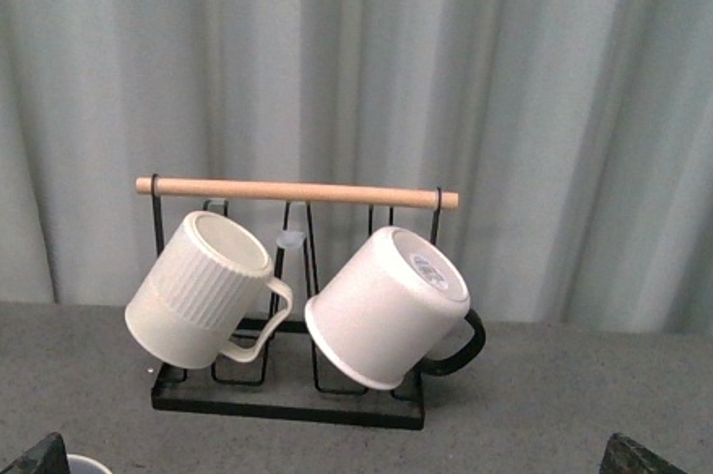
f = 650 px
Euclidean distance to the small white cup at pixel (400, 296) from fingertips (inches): 13.4
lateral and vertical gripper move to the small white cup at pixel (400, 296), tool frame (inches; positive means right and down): 3.1, 5.5
